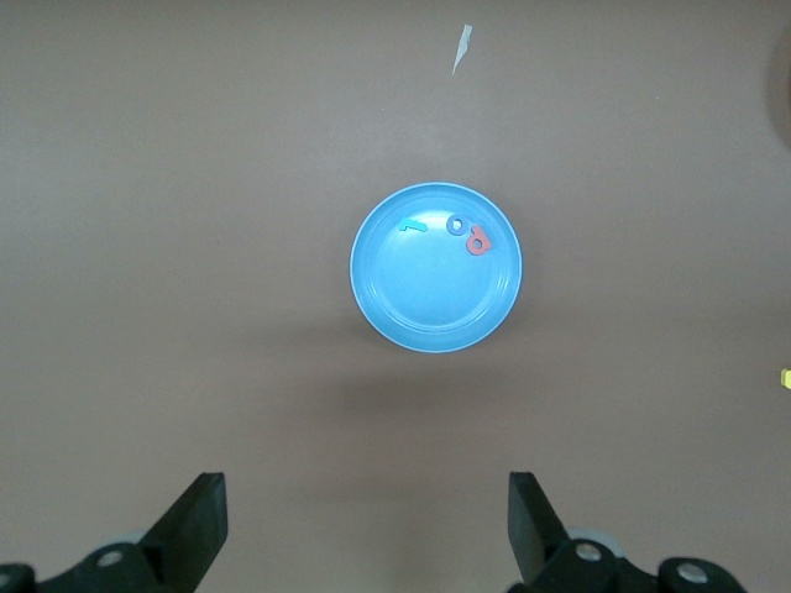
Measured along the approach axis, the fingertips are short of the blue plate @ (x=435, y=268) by 41.0 centimetres.
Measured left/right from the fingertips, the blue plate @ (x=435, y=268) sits 5.2 centimetres to the right.
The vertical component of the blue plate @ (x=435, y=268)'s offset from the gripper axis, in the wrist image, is 6.6 centimetres up.
